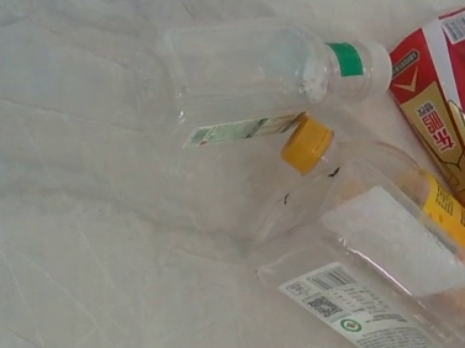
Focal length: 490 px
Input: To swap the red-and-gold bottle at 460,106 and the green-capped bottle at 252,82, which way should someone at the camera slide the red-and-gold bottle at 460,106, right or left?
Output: Left.
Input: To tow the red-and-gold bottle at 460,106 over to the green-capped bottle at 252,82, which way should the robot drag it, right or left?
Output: Left.
